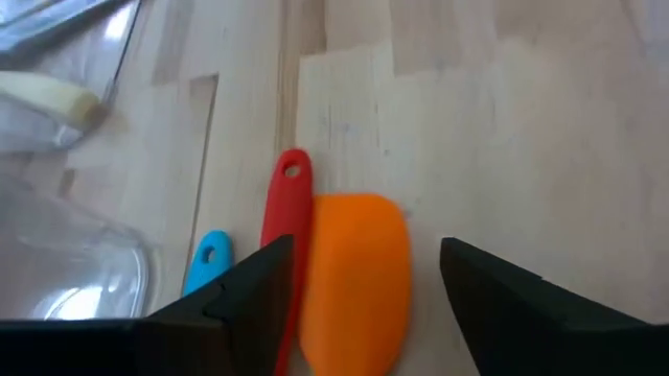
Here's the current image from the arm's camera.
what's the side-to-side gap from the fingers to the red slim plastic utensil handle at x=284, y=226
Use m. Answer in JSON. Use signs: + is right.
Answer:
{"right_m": -0.030}
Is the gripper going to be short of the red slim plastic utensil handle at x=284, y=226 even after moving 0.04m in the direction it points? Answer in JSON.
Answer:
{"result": false}
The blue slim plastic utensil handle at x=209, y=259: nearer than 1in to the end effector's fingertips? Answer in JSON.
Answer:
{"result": false}
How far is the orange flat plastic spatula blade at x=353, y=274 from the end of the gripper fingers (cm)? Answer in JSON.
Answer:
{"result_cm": 1.1}
